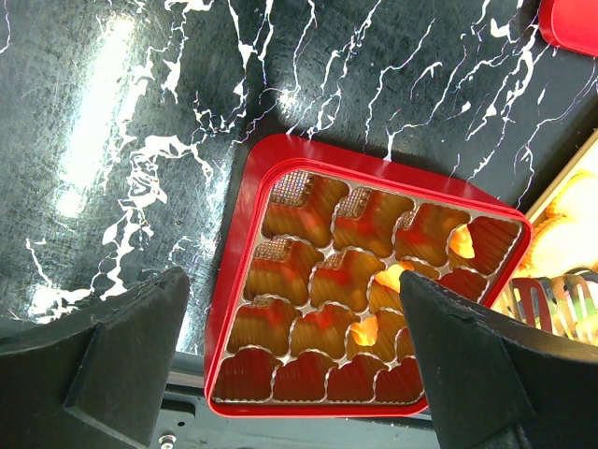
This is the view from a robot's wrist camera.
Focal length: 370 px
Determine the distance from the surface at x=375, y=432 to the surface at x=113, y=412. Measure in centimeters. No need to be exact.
I'd say 38 cm.
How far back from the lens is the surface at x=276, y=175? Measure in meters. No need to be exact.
0.18 m or so.
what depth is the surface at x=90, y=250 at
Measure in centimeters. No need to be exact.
Estimated at 23 cm.
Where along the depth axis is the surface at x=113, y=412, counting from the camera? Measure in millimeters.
I'd estimate 88 mm.
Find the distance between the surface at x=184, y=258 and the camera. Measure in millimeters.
Looks like 250 mm.
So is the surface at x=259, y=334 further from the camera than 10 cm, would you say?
Yes.
